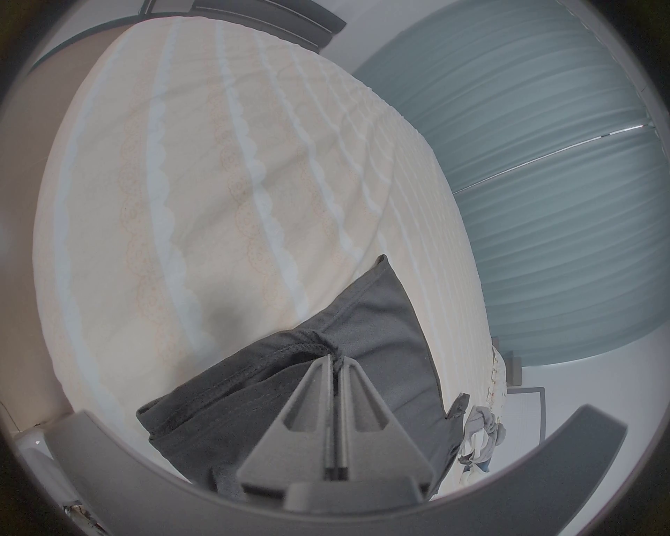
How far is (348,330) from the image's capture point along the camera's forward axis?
0.519 ft

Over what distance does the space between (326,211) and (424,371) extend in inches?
10.51

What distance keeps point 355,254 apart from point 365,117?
365 millimetres

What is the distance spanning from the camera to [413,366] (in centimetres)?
21.9

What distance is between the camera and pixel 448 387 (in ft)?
1.05

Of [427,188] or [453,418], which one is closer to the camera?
[453,418]

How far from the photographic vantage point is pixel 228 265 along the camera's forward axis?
11.3 cm

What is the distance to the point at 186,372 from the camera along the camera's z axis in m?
0.08

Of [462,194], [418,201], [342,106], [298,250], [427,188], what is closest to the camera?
[298,250]

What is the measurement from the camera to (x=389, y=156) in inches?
13.78

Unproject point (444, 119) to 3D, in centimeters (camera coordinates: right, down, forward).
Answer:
(88.5, -119.2, 104.3)

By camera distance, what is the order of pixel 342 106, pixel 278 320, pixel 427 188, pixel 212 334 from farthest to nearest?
1. pixel 427 188
2. pixel 342 106
3. pixel 278 320
4. pixel 212 334

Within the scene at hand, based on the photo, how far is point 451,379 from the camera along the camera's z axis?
340mm

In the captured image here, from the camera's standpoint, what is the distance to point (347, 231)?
0.645ft

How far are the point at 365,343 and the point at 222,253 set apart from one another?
0.475 feet

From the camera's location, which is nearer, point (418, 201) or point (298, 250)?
point (298, 250)

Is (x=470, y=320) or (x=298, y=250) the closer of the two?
(x=298, y=250)

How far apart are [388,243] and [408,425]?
0.848ft

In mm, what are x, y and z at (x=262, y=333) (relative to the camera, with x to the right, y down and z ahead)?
(-50, 46, 117)

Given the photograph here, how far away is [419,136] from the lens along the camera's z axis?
32.48 inches

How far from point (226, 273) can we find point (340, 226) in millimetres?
123

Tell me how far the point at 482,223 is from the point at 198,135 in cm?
162.7

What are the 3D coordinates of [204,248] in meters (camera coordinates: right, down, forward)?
(-0.085, -0.013, 0.104)
